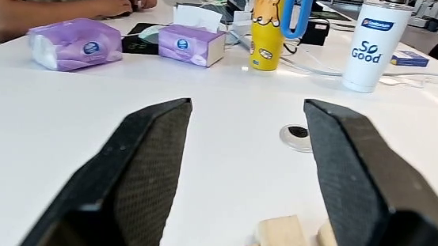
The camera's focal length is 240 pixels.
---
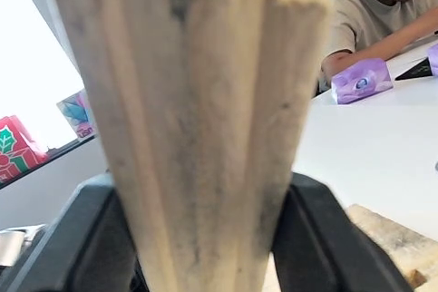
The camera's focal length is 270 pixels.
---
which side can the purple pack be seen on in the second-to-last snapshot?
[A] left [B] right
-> A
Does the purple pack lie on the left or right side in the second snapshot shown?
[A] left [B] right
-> B
